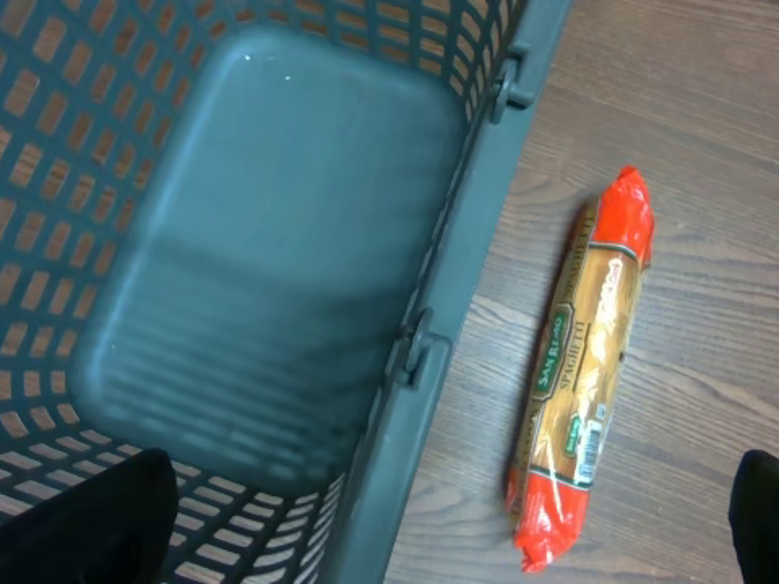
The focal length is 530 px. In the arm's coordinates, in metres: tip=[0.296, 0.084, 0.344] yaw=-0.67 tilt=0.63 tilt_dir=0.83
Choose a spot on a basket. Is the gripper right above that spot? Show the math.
Basket: at (221, 167)
Spot straight below the gripper: (422, 404)
Gap right in the image: about -0.172 m
Gap up in the image: about 0.193 m
Image right, in the arm's axes = (cos(yaw), sin(yaw)) = (cos(-0.67), sin(-0.67)) = (0.784, -0.621)
Image up, in the arm's axes = (-sin(yaw), cos(yaw)) = (0.621, 0.784)
Move = gap right * image right + gap up * image up = -0.172 * (0.784, -0.621) + 0.193 * (0.621, 0.784) = (-0.015, 0.258) m
Goal = tip + move = (0.296, 0.084) + (-0.015, 0.258) = (0.281, 0.342) m
Distance to move = sqrt((-0.015)^2 + 0.258^2) = 0.258 m
Lined up (within 0.02 m)? 0.258 >= 0.02, so no
